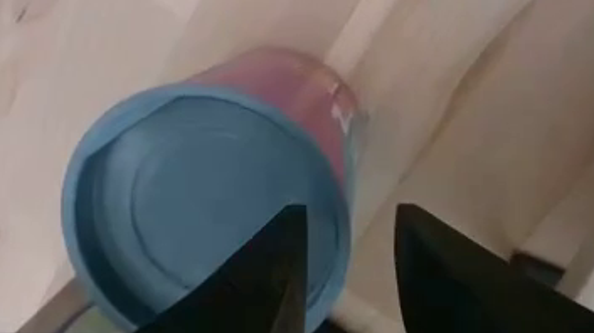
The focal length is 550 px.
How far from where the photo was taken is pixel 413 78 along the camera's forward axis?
17.8cm

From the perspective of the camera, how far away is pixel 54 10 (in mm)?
189

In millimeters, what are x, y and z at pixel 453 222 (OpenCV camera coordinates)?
(54, 19, 189)

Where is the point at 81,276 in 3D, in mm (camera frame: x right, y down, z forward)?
(-46, 23, 118)

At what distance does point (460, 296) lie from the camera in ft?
0.238

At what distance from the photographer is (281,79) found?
0.149 metres

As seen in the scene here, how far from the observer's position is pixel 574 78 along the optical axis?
17.1cm

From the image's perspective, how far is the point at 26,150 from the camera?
0.205 m

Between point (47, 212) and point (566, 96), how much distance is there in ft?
0.625

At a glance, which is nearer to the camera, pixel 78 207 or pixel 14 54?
pixel 78 207

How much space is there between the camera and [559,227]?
18.4 centimetres

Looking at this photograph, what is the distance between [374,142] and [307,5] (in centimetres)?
5.1

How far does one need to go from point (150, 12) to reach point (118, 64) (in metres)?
0.022

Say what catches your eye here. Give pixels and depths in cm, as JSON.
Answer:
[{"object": "red-labelled can", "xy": [175, 202], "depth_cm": 11.8}]

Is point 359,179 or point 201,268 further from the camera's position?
point 359,179

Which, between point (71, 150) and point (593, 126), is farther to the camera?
point (71, 150)

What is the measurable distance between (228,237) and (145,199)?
20 millimetres

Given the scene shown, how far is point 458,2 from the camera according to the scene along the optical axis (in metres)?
0.169
